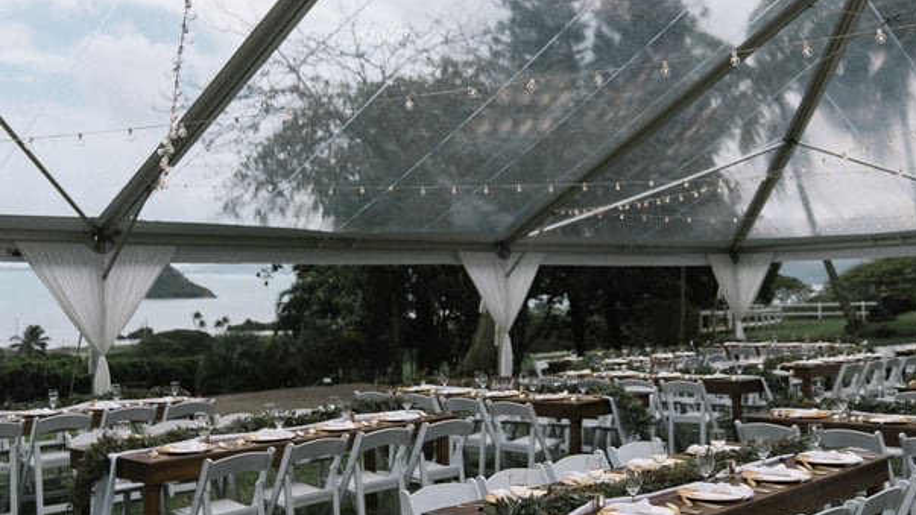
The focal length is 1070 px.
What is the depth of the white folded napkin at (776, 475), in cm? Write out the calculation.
Edge pixels: (741, 473), (812, 473)
Real span: about 37.6 cm
Apparent span = 812 - 741 = 71 px
Depth = focal length * real span / apparent span = 1070 * 37.6 / 71 = 566.6 cm
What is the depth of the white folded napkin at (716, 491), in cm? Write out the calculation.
Edge pixels: (679, 491), (753, 494)
Real span: about 35.5 cm
Apparent span = sqrt((753 - 679)^2 + (494 - 491)^2) = 74 px
Depth = focal length * real span / apparent span = 1070 * 35.5 / 74 = 513.3 cm
